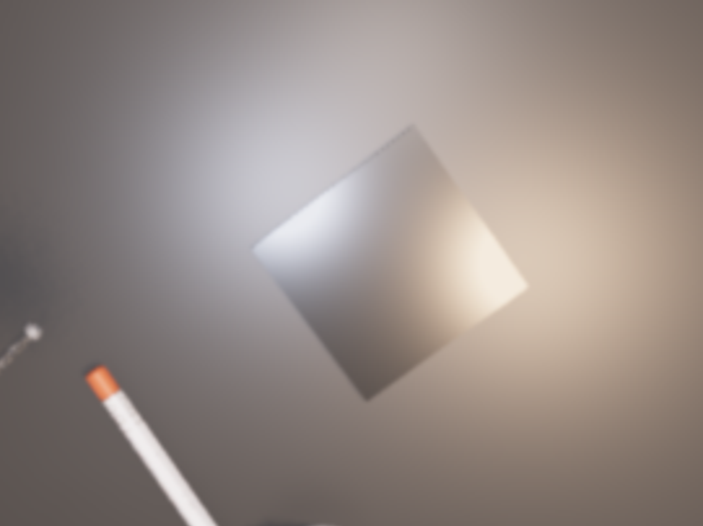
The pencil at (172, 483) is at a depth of 43.4 centimeters.
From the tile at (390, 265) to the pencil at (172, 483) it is 13.4 centimeters.
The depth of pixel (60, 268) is 42.7 centimeters.
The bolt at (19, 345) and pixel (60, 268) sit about 3.8 centimeters from each other.
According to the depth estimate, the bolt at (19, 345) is 42.3 centimeters from the camera.
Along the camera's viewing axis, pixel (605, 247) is 45.5 centimeters out.
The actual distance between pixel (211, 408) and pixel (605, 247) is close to 18.2 centimeters.
